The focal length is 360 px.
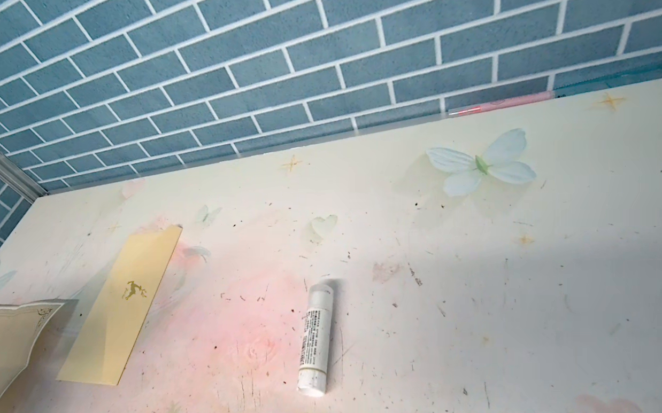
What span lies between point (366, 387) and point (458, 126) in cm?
32.5

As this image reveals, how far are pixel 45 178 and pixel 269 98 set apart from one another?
2.042 ft

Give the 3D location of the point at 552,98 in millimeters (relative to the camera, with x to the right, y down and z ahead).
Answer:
(262, -120, 483)

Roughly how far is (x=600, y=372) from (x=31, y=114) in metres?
0.893

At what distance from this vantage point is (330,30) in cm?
47.6

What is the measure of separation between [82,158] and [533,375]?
832 mm

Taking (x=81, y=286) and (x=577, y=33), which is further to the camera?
(x=81, y=286)

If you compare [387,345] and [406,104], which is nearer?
[387,345]

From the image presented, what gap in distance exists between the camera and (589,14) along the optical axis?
436mm

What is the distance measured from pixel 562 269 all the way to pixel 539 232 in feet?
0.130

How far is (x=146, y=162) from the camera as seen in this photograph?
0.697 metres

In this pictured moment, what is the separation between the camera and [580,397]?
0.272 meters

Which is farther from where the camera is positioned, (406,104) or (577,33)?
(406,104)

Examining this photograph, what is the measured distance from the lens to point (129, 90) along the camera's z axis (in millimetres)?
577

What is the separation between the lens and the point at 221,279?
0.442 metres

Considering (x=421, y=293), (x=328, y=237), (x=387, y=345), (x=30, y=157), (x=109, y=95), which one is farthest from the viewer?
(x=30, y=157)

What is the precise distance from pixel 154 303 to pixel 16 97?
0.489 meters

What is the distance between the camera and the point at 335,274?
39.7cm

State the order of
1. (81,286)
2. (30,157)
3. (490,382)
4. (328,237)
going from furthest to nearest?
(30,157), (81,286), (328,237), (490,382)

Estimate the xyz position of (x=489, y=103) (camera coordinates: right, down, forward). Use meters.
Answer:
(0.200, -0.122, 0.507)

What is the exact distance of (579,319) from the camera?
0.307 meters

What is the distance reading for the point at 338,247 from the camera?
0.420 metres

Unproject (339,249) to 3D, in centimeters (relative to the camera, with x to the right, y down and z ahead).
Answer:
(0.8, 4.8, 41.8)
